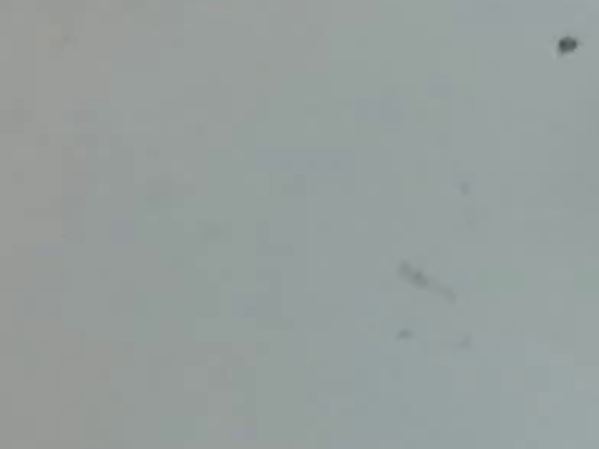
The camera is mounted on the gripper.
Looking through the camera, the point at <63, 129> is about 34.0 centimetres away.
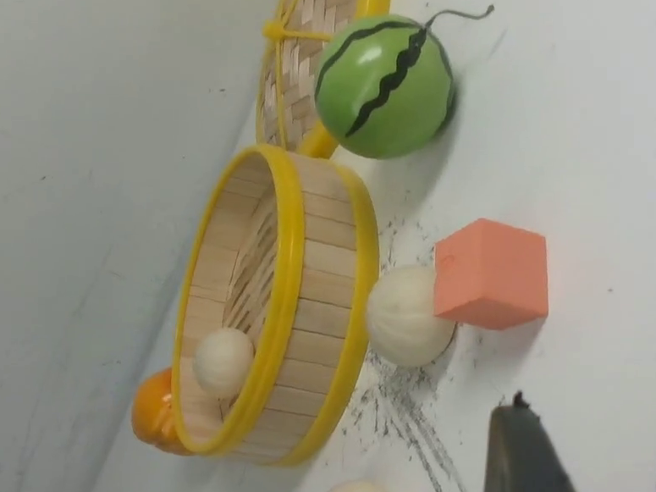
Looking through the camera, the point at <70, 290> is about 89.1 centimetres away.
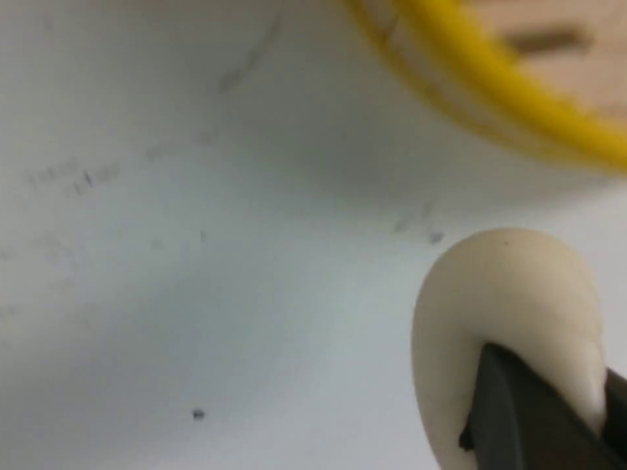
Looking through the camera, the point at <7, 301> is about 20.6 centimetres away.
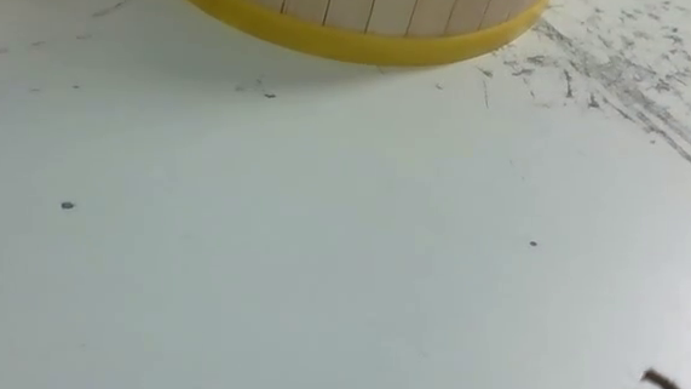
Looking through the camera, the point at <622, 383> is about 39.0 centimetres away.
